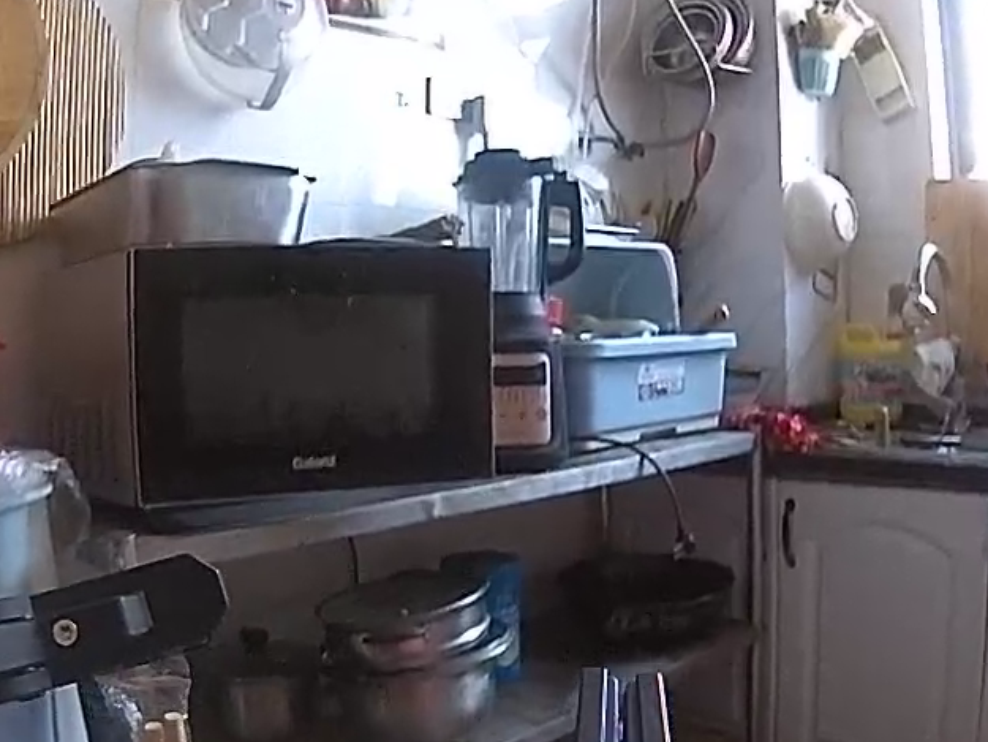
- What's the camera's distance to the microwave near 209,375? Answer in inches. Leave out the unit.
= 35.4
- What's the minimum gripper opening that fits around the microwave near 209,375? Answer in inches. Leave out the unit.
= 9.8
